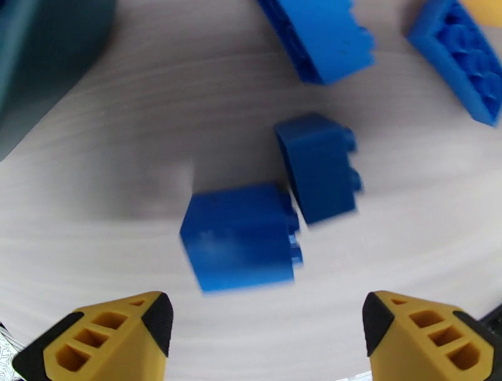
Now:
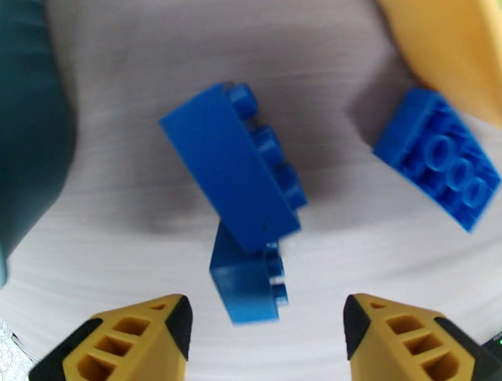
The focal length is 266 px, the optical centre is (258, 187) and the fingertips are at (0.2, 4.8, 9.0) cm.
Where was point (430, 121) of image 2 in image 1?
[450, 16]
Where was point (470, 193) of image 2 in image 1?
[489, 86]
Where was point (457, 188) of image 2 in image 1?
[480, 74]
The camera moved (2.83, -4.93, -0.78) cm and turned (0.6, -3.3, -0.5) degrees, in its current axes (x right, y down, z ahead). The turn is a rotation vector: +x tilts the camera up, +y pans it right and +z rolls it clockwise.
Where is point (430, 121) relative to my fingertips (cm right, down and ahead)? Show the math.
Same point in image 1: (450, 16)
Lens distortion: too large to triangulate
Depth ~ 7.6 cm
Right of the camera ~ 6.1 cm
Down from the camera ~ -2.3 cm
From the fingertips = (right, down, depth) - fingertips = (6.1, -2.3, 7.6) - (0.2, 4.8, 9.0) = (5.9, -7.1, -1.4) cm
Between the fingers? no
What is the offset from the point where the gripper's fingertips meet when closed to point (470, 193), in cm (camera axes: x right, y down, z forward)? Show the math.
Same point in image 1: (489, 86)
Lens distortion: too large to triangulate
Depth ~ 8.3 cm
Right of the camera ~ 9.0 cm
Down from the camera ~ 0.3 cm
From the fingertips = (right, down, depth) - fingertips = (9.0, 0.3, 8.3) - (0.2, 4.8, 9.0) = (8.8, -4.5, -0.7) cm
Between the fingers? no
